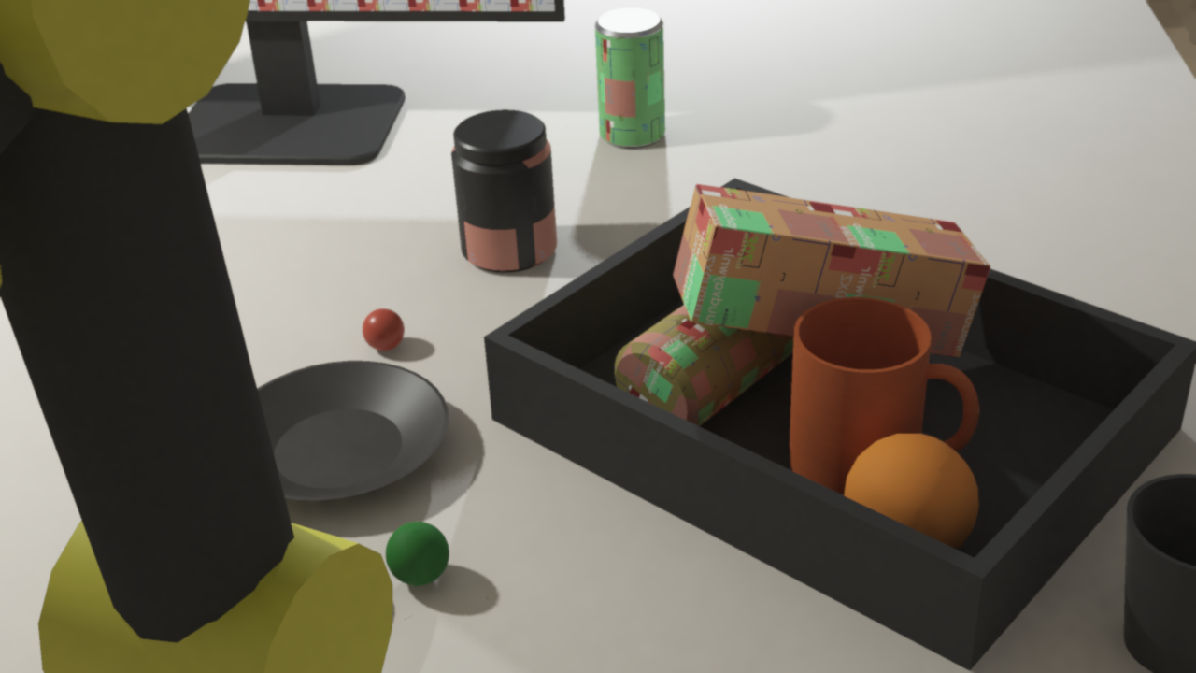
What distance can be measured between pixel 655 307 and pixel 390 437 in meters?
0.249

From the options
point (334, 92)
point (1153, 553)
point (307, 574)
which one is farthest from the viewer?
point (334, 92)

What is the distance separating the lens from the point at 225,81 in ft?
5.414

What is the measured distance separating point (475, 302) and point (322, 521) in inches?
11.23

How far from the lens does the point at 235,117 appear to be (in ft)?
5.090

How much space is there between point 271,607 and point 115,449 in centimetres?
10.1

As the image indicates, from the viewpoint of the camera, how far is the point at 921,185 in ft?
4.576

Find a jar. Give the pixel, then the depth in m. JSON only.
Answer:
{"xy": [504, 191], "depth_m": 1.245}

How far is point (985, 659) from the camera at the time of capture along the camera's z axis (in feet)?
2.976

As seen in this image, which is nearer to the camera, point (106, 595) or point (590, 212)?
point (106, 595)

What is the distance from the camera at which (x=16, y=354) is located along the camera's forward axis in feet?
4.009

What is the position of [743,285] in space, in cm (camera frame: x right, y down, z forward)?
(9.9, -3.5, 102.9)

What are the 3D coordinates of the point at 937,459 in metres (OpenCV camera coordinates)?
(0.210, 0.076, 0.933)

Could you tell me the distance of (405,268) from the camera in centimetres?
130.9

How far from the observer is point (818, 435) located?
1.007 m

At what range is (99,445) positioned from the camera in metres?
0.567

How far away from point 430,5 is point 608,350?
1.500ft

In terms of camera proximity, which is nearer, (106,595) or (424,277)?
(106,595)
